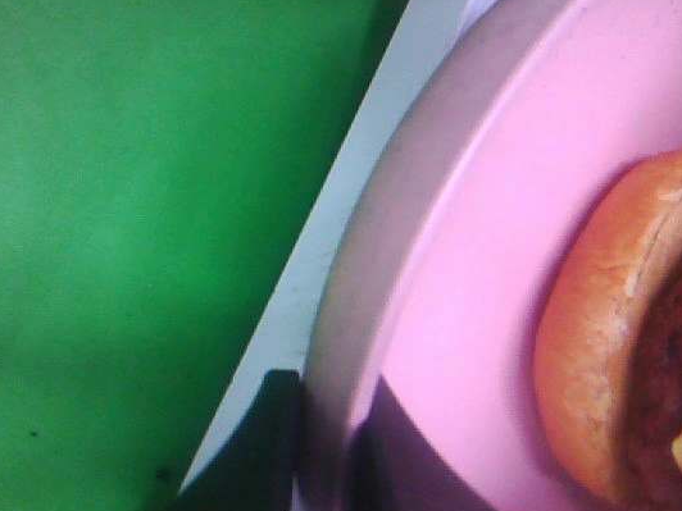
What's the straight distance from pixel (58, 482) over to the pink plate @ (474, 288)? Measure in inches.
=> Estimated: 6.1 in.
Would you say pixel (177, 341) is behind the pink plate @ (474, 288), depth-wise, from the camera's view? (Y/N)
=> Y
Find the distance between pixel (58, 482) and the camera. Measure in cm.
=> Somewhere near 21.0 cm.
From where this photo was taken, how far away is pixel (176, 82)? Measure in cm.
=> Pixel (176, 82) sits about 20.5 cm away.
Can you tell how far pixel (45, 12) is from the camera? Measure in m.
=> The depth is 0.176 m.
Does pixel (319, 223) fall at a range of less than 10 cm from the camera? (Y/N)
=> N
